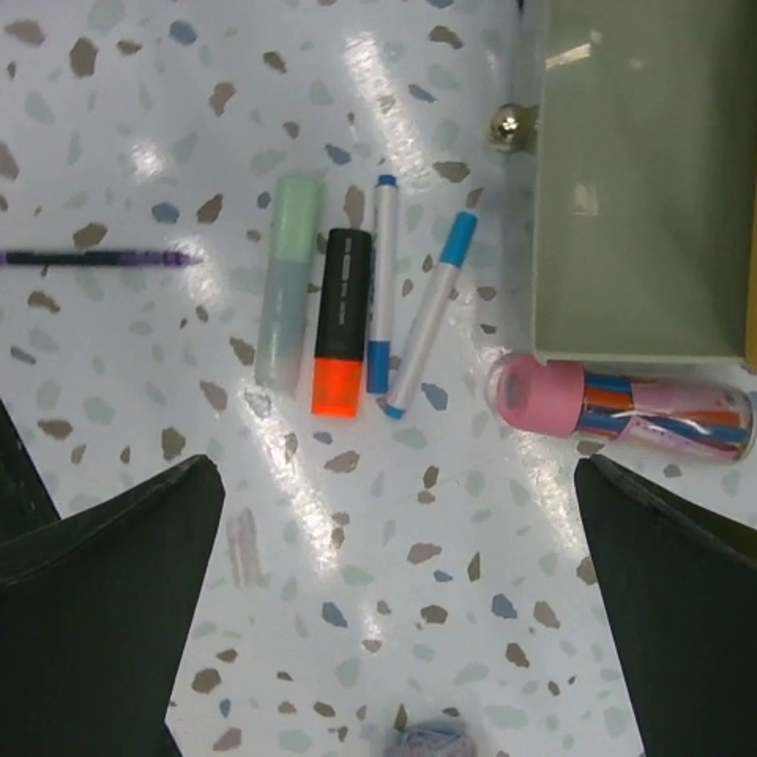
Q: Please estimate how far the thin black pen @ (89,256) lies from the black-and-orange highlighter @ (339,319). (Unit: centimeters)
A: ~14.8 cm
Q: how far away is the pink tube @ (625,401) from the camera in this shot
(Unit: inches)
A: ~12.8 in
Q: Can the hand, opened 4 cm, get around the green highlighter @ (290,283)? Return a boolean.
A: true
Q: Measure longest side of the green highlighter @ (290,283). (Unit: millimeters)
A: ~122 mm
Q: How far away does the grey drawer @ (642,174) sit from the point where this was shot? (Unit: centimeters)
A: ~33.3 cm
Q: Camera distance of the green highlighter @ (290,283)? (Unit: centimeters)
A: ~35.0 cm
